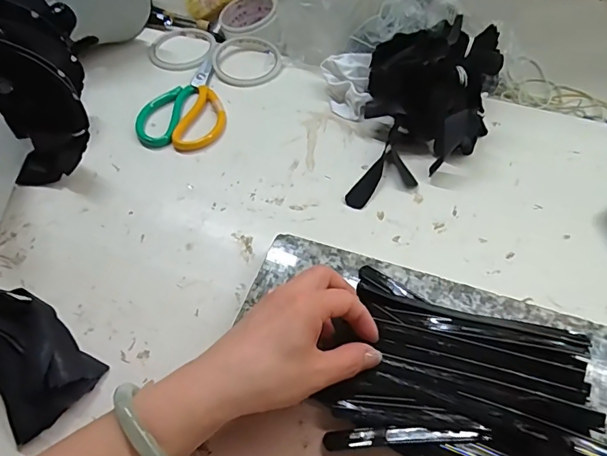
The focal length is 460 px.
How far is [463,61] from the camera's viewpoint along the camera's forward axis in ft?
1.748

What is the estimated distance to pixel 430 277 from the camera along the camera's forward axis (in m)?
0.397

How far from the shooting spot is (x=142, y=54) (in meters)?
0.639

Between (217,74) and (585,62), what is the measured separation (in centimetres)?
47.3

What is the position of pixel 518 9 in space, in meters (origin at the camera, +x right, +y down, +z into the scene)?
(0.269, -0.273, 0.575)

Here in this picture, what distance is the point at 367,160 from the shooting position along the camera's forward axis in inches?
20.17

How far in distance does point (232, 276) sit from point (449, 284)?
0.194 metres

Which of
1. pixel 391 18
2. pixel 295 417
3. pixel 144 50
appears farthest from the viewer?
pixel 144 50

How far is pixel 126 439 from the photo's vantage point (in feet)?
0.838

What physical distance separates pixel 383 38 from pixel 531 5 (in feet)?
0.654

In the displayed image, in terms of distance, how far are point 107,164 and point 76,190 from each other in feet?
0.148

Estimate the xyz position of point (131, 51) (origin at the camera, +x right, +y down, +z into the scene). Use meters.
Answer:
(-0.240, -0.247, 0.643)

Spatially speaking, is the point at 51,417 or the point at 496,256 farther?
the point at 496,256

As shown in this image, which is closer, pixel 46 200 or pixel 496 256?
pixel 496 256

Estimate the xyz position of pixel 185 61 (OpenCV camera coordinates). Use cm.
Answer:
(-16.2, -22.7, 63.0)

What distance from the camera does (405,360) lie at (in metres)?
0.338

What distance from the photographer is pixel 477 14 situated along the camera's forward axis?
22.56 inches

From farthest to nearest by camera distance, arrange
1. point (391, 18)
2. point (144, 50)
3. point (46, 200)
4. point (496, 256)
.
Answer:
point (144, 50), point (391, 18), point (46, 200), point (496, 256)

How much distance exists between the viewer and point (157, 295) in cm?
41.8

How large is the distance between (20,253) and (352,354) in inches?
13.43

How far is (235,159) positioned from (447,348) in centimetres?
30.7

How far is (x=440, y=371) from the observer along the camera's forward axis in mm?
331

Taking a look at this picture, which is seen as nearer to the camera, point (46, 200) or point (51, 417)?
point (51, 417)
